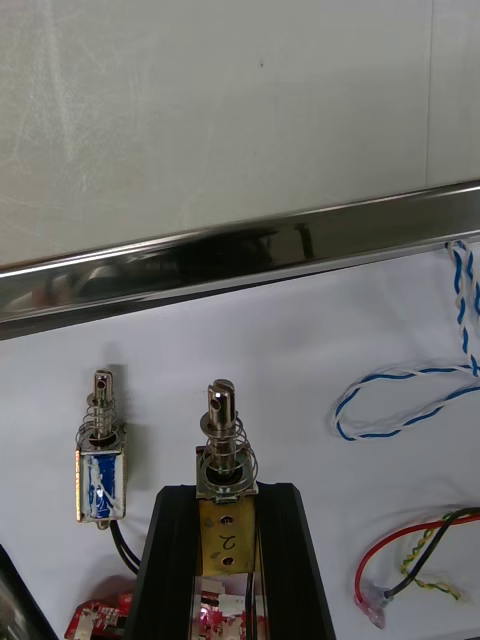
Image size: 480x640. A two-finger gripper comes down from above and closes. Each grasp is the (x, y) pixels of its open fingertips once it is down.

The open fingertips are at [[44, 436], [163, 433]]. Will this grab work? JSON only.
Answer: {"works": true}

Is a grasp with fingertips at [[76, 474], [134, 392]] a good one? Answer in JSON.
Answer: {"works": false, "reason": "finger_hits_object"}

